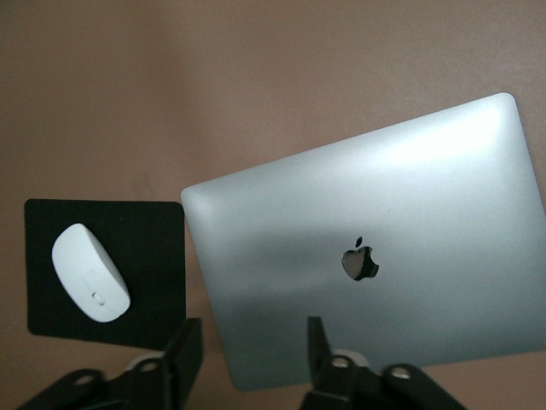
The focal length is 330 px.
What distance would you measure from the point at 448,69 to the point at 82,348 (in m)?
0.471

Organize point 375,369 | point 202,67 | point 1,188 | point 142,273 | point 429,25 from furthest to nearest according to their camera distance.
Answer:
point 1,188 → point 142,273 → point 202,67 → point 375,369 → point 429,25

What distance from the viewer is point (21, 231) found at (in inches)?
15.24

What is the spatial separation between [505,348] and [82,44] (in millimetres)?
502

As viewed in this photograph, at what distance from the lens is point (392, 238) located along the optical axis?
28.6 cm

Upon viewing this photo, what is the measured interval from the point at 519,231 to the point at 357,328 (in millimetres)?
156

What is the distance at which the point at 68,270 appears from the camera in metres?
0.347

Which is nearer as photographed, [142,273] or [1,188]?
[142,273]

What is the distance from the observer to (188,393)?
135mm

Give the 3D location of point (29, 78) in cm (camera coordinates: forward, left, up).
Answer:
(37.1, 27.9, 14.8)

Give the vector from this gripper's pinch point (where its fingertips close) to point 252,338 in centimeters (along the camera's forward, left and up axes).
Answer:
(15.8, 1.2, -6.5)

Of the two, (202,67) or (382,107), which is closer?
(382,107)

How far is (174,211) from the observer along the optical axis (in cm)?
34.0

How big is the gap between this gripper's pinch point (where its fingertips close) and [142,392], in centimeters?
7.5

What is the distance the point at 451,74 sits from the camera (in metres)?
0.273

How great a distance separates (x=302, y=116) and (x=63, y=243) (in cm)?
28.7

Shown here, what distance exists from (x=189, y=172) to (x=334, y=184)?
14.5 centimetres

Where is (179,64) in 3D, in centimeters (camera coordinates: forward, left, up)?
(32.9, 9.6, 14.4)

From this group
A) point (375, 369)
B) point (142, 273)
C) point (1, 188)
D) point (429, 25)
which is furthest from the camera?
point (1, 188)

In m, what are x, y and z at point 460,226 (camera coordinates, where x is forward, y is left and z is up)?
(0.273, -0.154, -0.015)

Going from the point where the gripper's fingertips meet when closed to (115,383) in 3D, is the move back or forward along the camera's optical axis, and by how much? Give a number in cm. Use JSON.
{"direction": "back", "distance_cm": 5.1}

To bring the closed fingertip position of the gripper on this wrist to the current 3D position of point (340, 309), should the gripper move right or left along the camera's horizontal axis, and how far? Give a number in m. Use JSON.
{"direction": "right", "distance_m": 0.070}

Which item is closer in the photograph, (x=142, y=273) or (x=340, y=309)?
(x=340, y=309)

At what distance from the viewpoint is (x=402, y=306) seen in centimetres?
28.8

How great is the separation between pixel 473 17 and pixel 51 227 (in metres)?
0.467

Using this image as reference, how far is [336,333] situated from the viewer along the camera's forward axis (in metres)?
0.303

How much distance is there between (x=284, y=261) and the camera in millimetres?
309
